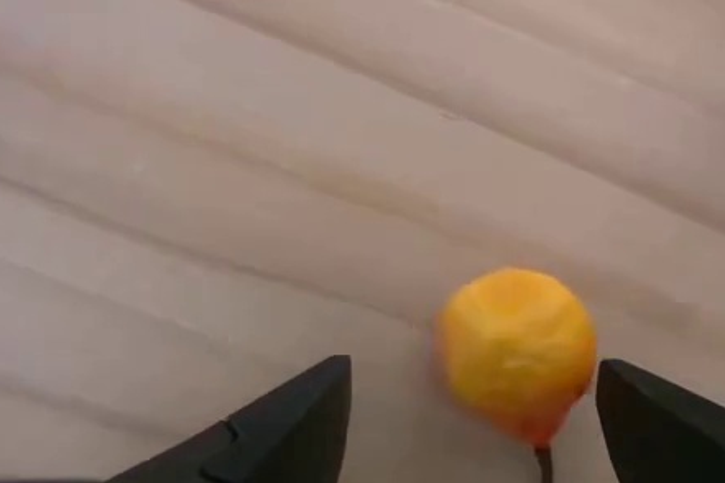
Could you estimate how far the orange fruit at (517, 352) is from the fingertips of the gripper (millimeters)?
15 mm
